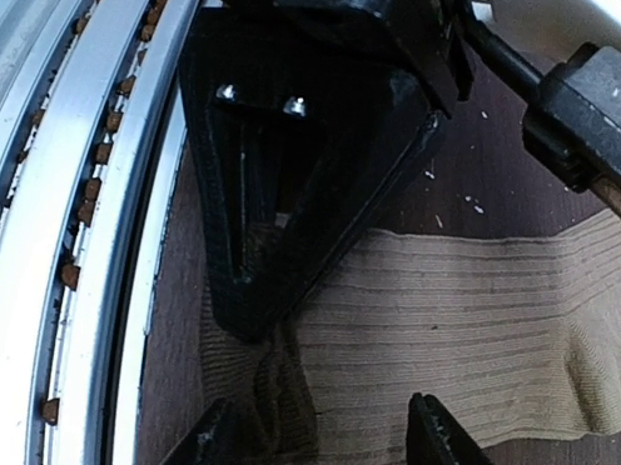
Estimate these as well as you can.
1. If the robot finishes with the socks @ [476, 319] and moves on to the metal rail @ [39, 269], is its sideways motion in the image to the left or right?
Left.
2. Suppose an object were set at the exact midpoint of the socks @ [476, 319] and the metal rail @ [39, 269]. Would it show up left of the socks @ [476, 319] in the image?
Yes.
